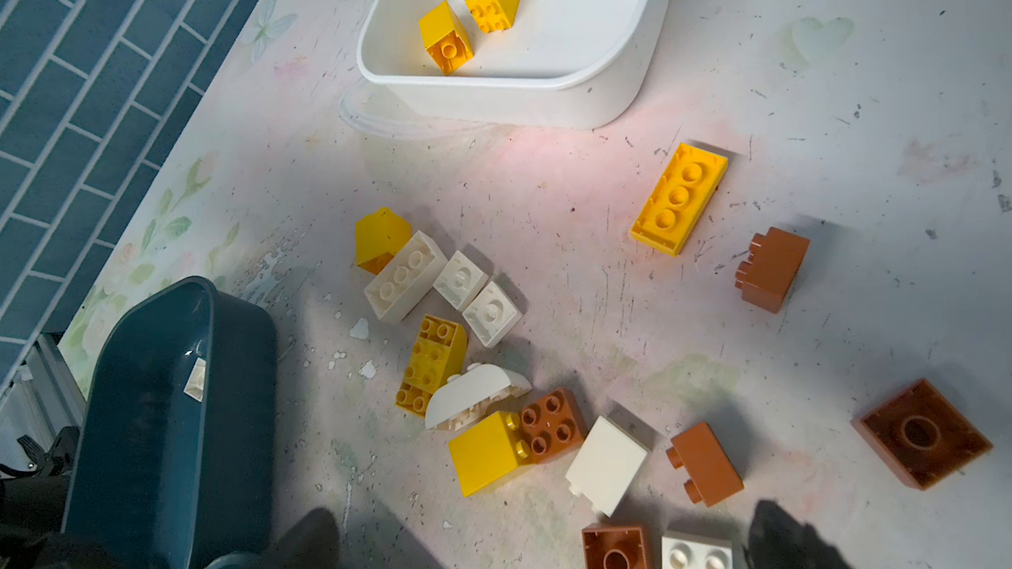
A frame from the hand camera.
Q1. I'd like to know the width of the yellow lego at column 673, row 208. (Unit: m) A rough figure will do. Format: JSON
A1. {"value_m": 0.03}

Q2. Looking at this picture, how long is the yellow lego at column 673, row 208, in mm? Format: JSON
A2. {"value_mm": 67}

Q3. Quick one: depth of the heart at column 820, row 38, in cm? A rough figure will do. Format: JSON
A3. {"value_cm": 27}

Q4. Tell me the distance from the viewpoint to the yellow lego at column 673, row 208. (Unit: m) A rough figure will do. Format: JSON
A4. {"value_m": 0.27}

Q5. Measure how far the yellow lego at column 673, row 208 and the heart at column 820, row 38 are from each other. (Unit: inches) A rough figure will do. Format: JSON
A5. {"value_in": 5}

